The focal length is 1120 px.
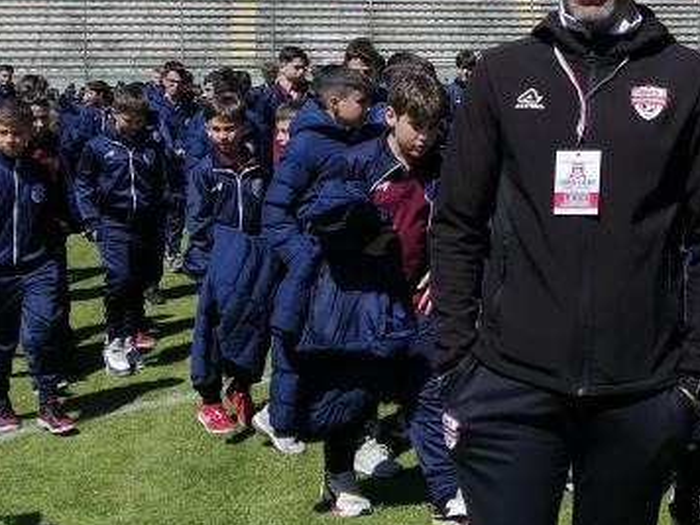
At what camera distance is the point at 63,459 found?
20.3ft

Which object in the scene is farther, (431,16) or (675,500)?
(431,16)

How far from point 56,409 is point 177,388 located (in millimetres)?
1000

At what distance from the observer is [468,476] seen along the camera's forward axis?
2671 mm

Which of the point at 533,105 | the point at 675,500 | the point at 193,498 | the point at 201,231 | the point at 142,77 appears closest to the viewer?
the point at 533,105

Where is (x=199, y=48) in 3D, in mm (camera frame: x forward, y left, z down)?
(36938, 4739, -6913)

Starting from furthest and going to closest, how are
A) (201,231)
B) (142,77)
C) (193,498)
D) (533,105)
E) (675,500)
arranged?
1. (142,77)
2. (201,231)
3. (193,498)
4. (675,500)
5. (533,105)

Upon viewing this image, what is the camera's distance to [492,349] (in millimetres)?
2607

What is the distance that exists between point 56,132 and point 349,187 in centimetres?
596

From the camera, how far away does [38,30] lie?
122 ft

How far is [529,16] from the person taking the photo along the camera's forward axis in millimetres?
37541

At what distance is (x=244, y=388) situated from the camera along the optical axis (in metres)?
6.36

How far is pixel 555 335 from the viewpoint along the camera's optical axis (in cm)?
249

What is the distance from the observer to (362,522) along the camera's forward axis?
5028 millimetres

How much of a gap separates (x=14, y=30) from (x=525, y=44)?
3680 cm

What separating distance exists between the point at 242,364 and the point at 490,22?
1308 inches

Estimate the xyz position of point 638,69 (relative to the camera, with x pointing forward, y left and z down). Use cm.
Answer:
(250, -66, -44)

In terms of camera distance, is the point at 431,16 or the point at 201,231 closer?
the point at 201,231

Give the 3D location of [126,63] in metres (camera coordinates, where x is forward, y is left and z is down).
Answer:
(35.95, 6.77, -6.18)

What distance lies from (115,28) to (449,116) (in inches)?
1350

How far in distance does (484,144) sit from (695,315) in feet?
2.10

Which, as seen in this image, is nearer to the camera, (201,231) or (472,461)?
(472,461)

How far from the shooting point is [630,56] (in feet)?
8.26
